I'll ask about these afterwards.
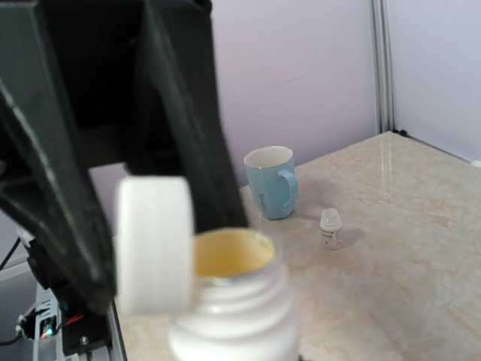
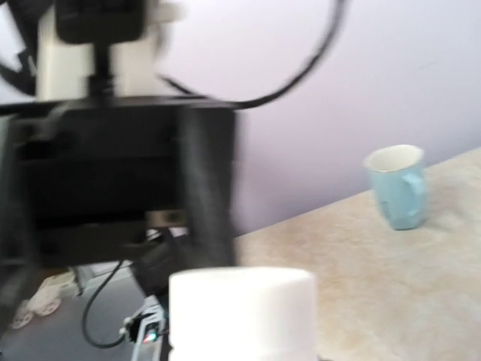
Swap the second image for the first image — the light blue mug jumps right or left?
Left.
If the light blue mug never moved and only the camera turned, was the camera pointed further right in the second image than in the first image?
No.
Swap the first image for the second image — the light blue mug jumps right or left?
Right.
